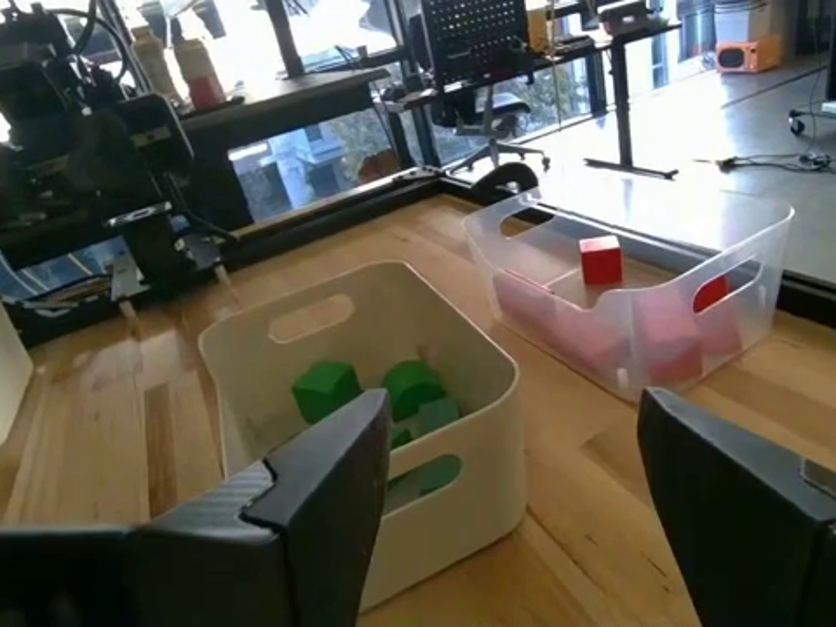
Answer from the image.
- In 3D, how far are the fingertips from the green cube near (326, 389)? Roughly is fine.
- The gap from the gripper tips to the green cube near (326, 389) is around 11 inches.
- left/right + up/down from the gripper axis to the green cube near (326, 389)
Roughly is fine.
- The alignment correction needed for the green cube near (326, 389) in the end effector's frame is 4 inches to the left and 5 inches down.
